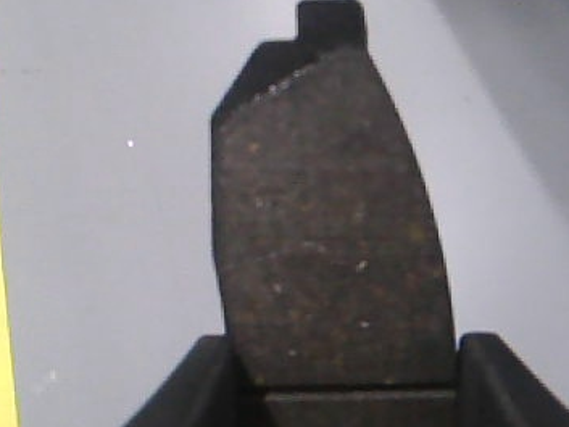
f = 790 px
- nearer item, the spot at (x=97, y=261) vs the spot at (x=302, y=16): the spot at (x=302, y=16)
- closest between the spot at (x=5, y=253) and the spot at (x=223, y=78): the spot at (x=5, y=253)
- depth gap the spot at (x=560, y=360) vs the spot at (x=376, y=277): 1.15 m
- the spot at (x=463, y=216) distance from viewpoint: 1.44 m
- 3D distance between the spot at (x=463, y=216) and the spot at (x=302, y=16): 1.34 m
